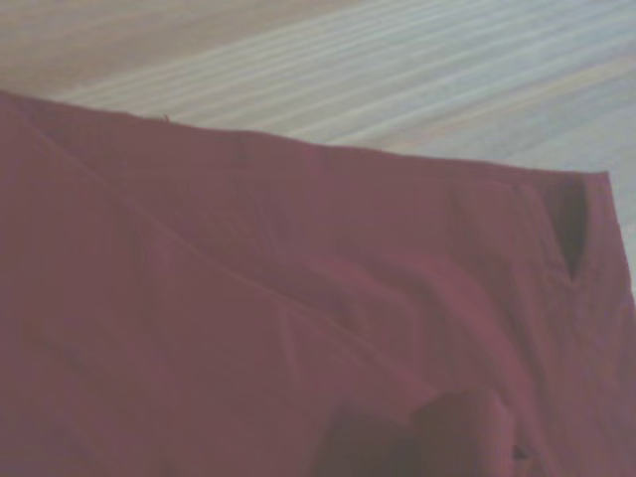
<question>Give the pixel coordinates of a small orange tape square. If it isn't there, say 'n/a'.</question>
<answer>n/a</answer>
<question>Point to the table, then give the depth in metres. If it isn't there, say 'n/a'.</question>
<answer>(397,70), 0.19m</answer>
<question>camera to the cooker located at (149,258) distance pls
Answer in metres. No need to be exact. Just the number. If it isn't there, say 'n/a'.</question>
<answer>n/a</answer>
